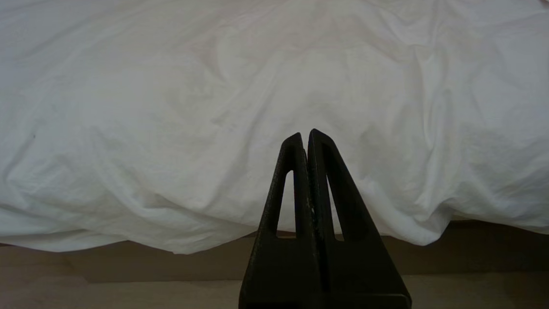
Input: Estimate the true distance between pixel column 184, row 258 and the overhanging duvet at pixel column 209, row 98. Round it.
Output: About 0.52 m
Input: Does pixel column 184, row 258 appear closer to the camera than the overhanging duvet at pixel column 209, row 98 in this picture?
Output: Nope
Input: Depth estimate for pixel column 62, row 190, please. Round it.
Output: About 0.45 m
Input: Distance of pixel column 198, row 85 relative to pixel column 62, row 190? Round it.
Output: About 0.24 m
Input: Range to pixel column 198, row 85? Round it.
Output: About 0.46 m
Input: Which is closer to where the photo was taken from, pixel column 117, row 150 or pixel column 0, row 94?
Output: Pixel column 117, row 150
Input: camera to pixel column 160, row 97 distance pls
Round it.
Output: About 0.45 m
